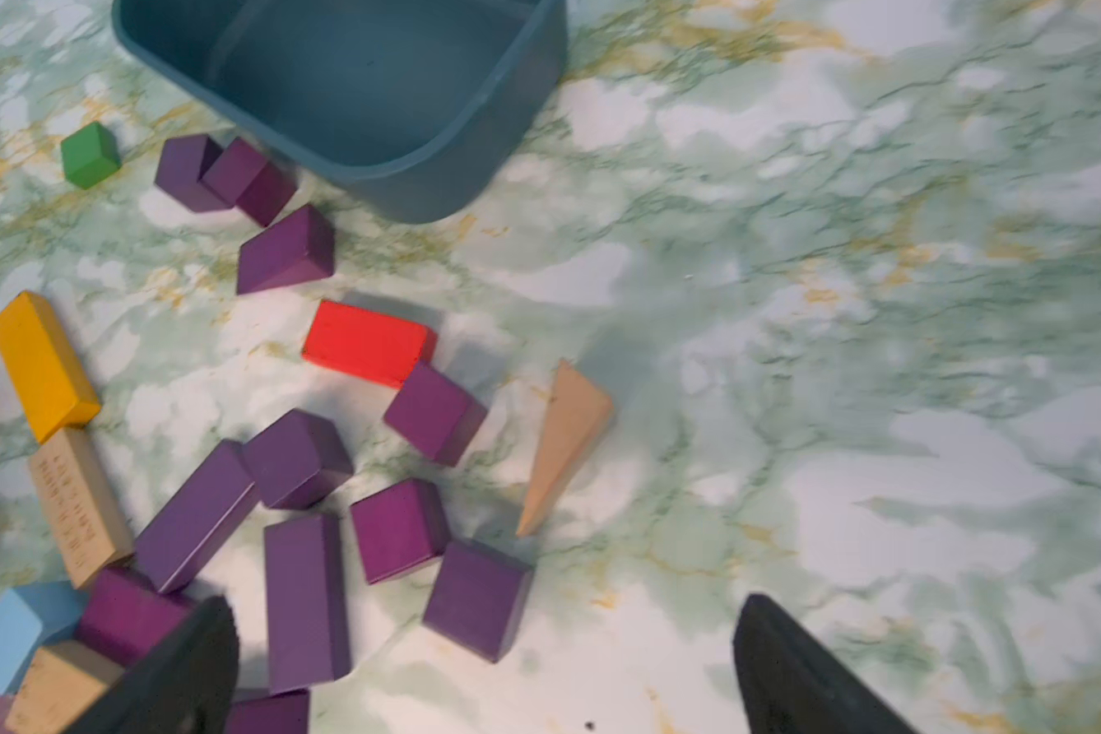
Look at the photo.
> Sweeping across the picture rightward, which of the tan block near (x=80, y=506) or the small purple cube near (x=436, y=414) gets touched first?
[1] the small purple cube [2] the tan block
2
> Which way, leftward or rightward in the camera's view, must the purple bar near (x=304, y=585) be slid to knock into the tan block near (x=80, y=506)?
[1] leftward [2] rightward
1
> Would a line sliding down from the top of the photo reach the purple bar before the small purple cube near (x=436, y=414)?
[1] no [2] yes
1
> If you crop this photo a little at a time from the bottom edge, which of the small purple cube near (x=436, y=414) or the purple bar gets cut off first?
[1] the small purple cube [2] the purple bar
2
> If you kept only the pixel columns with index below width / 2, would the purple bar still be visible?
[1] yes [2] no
1
